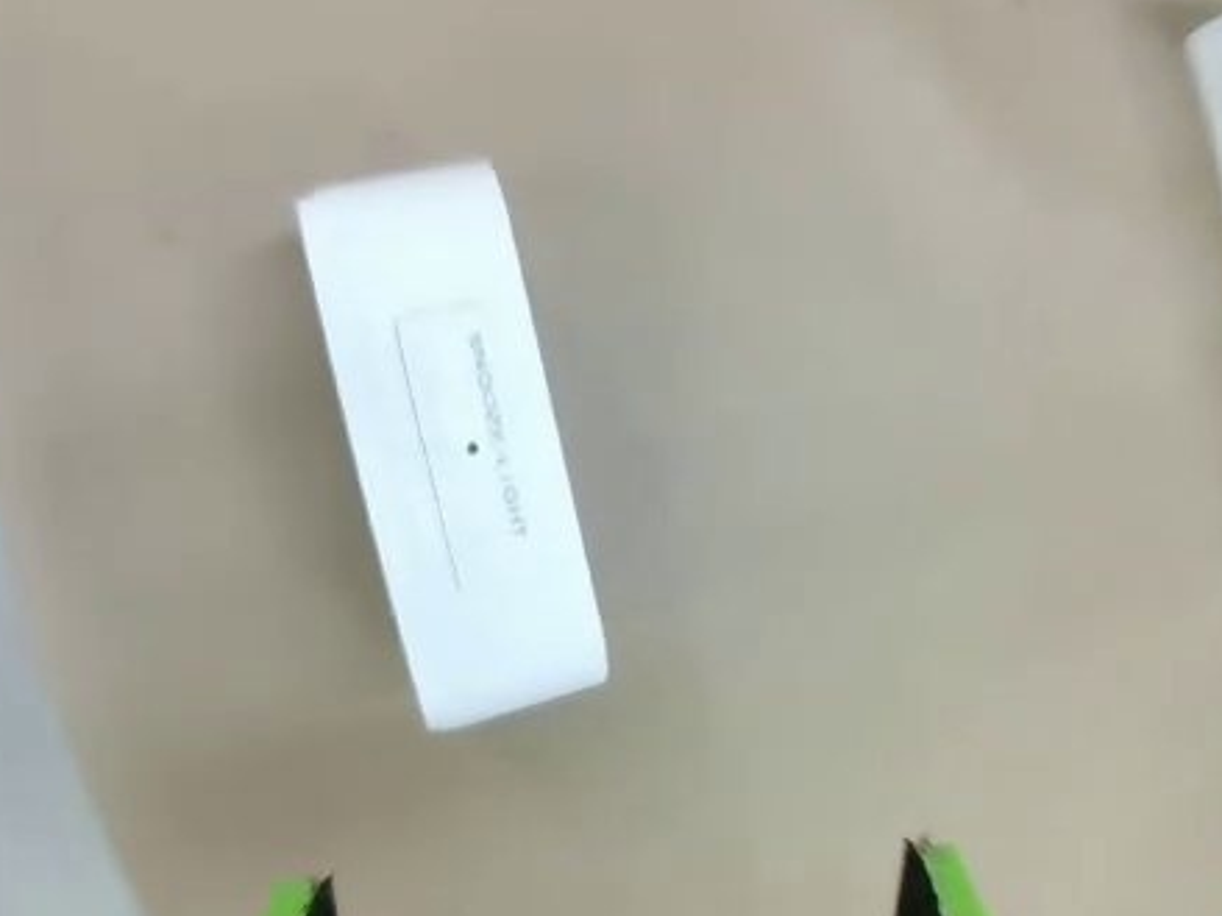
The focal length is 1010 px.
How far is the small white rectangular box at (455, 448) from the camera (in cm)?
24.2
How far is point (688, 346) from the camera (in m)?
0.30
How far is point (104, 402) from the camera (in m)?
0.29
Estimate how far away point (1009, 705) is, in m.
0.34
